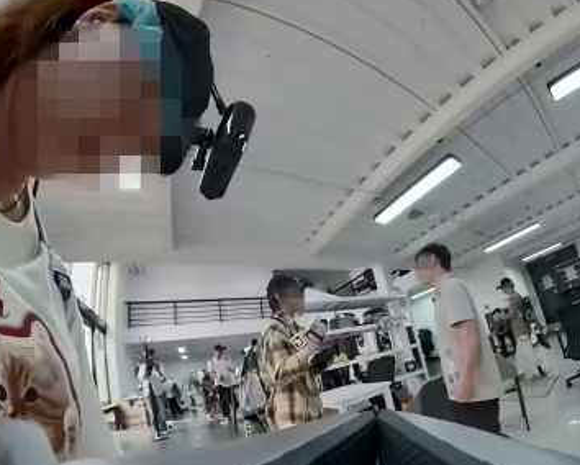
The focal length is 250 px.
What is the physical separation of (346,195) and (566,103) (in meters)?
2.80

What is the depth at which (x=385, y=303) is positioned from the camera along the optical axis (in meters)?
3.77

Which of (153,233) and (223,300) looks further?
(223,300)

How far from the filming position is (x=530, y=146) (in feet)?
7.05

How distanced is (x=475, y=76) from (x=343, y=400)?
9.855 ft

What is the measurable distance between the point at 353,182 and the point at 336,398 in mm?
2337

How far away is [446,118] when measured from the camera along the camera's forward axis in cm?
184.3

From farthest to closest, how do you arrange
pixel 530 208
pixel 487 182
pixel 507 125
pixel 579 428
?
pixel 530 208 > pixel 487 182 > pixel 507 125 > pixel 579 428

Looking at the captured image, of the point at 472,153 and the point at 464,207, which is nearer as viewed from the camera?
the point at 472,153

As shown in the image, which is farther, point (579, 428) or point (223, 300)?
point (223, 300)

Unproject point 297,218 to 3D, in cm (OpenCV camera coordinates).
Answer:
(9.5, -18.9, 346.5)

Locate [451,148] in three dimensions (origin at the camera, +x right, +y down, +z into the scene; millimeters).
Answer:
(1696, -1039, 2369)

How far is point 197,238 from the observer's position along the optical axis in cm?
354.3

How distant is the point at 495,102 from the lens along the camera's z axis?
1.77 metres

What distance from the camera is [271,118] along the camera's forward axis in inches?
83.52

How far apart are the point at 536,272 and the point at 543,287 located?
1.248 feet

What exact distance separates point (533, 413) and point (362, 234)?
3.44 meters

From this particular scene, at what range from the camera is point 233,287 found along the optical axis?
511.8cm

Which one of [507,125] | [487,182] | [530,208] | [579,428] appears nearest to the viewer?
[579,428]

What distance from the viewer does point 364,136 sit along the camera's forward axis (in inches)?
90.62

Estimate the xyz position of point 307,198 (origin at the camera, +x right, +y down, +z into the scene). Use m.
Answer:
(0.199, -0.410, 3.109)

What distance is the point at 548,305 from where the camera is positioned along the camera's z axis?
3.16 m

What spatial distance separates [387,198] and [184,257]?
2887 millimetres
